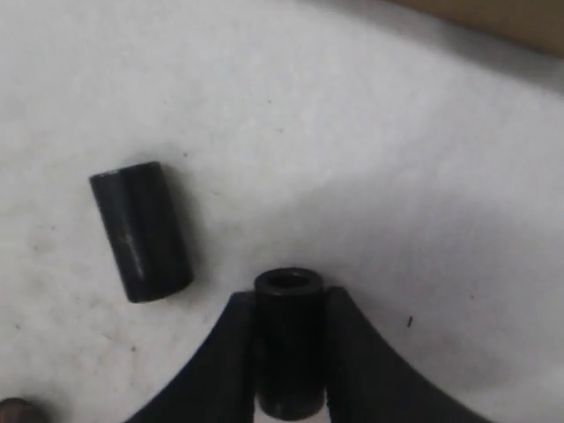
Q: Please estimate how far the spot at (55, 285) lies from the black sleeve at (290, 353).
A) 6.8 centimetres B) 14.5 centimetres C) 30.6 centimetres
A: A)
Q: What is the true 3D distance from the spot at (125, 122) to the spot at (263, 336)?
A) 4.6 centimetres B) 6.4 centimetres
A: B)
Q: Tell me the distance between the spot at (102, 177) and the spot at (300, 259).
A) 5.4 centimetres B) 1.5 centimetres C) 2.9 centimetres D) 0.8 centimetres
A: A)
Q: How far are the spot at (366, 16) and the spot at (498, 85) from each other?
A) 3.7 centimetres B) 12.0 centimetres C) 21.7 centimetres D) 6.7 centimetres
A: A)
